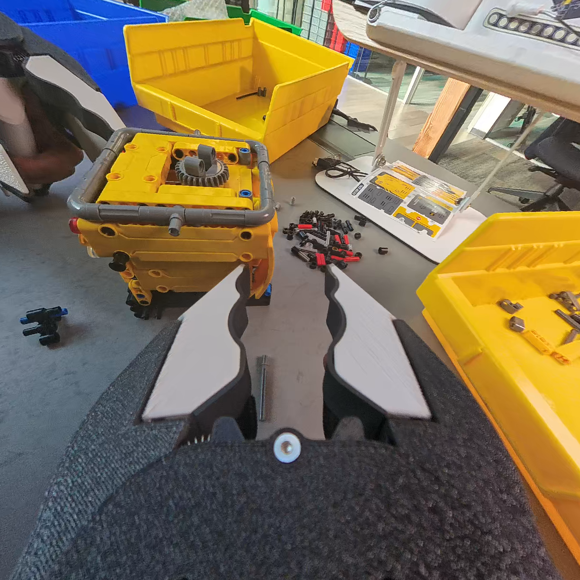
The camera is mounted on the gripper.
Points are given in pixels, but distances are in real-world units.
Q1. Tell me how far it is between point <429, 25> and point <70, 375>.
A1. roughly 383 mm

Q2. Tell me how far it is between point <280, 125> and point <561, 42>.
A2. roughly 257 mm

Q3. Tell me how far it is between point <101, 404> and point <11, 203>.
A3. roughly 310 mm

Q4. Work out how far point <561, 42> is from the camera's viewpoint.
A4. roughly 175 mm

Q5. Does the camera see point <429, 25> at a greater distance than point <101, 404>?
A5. yes

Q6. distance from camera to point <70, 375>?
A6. roughly 158 mm

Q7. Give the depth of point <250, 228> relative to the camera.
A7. roughly 127 mm

